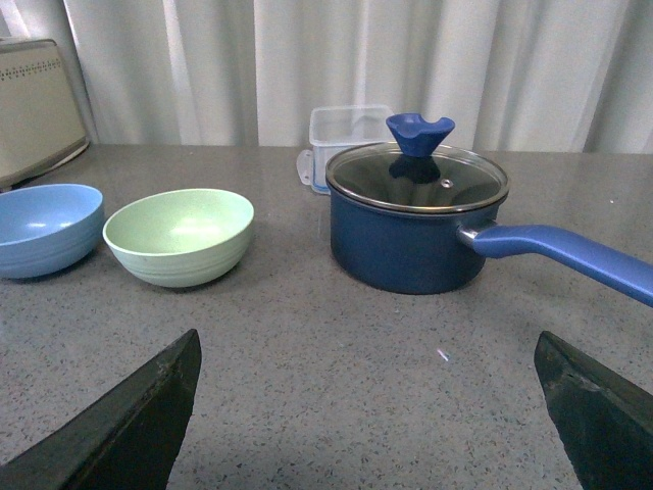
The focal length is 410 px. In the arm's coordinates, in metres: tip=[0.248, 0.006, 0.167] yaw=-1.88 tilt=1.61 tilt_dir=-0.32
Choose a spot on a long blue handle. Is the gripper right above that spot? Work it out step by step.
Long blue handle: at (619, 271)
Going straight down, the gripper lands: below the picture
Error right in the picture ≈ 0.163 m
Error up in the picture ≈ 0.124 m
Picture right, in the arm's axes = (cos(yaw), sin(yaw)) = (cos(-1.88), sin(-1.88)) = (-0.304, -0.953)
Picture up, in the arm's axes = (-sin(yaw), cos(yaw)) = (0.953, -0.304)
Move = error right · picture right + error up · picture up = 0.163 · (-0.304, -0.953) + 0.124 · (0.953, -0.304) = (0.069, -0.193) m
Goal = tip + move = (0.248, 0.006) + (0.069, -0.193) = (0.317, -0.187) m
Length of the move = √(0.069² + (-0.193)²) = 0.205 m
Lined up (within 0.02 m)? 0.205 ≥ 0.02, so no
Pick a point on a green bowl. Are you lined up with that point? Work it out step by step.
Green bowl: at (178, 239)
Going straight down, the gripper lands: below the picture
Error right in the picture ≈ -0.169 m
Error up in the picture ≈ 0.308 m
Picture right, in the arm's axes = (cos(yaw), sin(yaw)) = (cos(-1.88), sin(-1.88)) = (-0.304, -0.953)
Picture up, in the arm's axes = (-sin(yaw), cos(yaw)) = (0.953, -0.304)
Move = error right · picture right + error up · picture up = -0.169 · (-0.304, -0.953) + 0.308 · (0.953, -0.304) = (0.345, 0.067) m
Goal = tip + move = (0.248, 0.006) + (0.345, 0.067) = (0.593, 0.073) m
Length of the move = √(0.345² + 0.067²) = 0.351 m
Lined up (within 0.02 m)? 0.351 ≥ 0.02, so no
